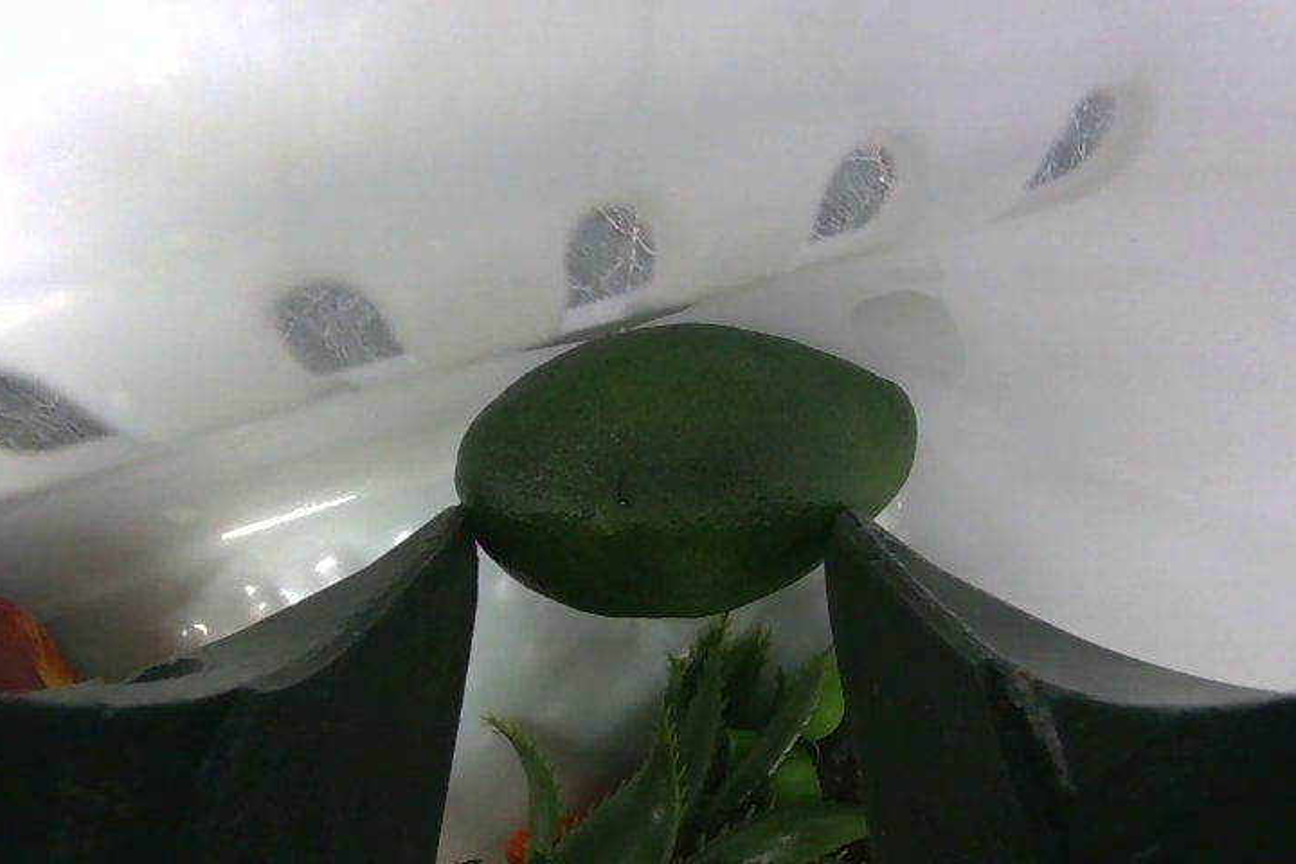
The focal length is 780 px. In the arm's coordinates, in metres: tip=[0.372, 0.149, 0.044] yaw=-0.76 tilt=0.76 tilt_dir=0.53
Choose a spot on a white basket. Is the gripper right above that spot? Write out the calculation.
White basket: at (270, 207)
Spot straight below the gripper: (654, 522)
Gap right in the picture ~ -0.071 m
Gap up in the picture ~ 0.062 m
Picture right, in the arm's axes = (cos(yaw), sin(yaw)) = (cos(-0.76), sin(-0.76)) = (0.725, -0.689)
Picture up, in the arm's axes = (-sin(yaw), cos(yaw)) = (0.689, 0.725)
Move = gap right * picture right + gap up * picture up = -0.071 * (0.725, -0.689) + 0.062 * (0.689, 0.725) = (-0.009, 0.094) m
New position = tip + move = (0.372, 0.149) + (-0.009, 0.094) = (0.363, 0.243) m
Length of the move = sqrt((-0.009)**2 + 0.094**2) = 0.094 m
Lined up (within 0.02 m)? 0.094 >= 0.02, so no
